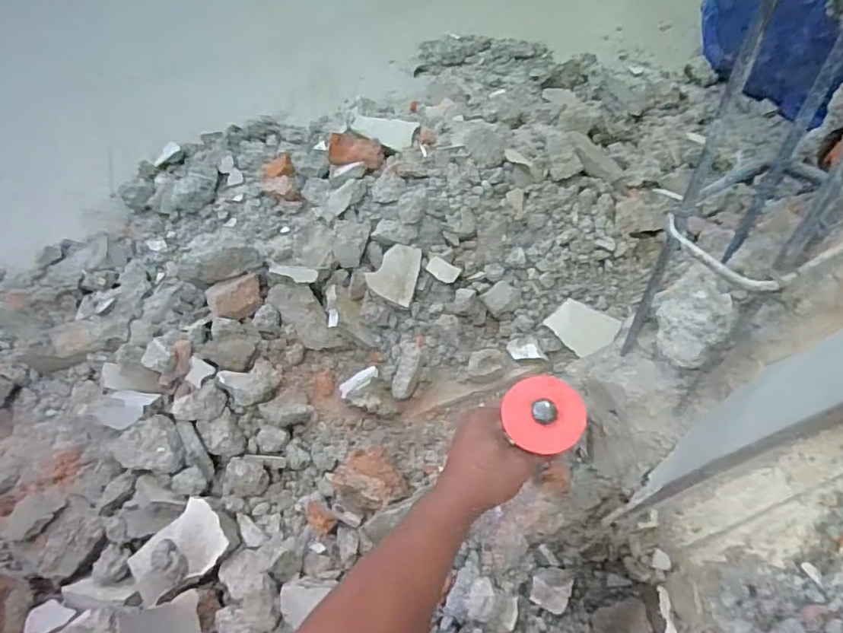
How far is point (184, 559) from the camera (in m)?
0.662
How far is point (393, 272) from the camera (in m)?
0.857
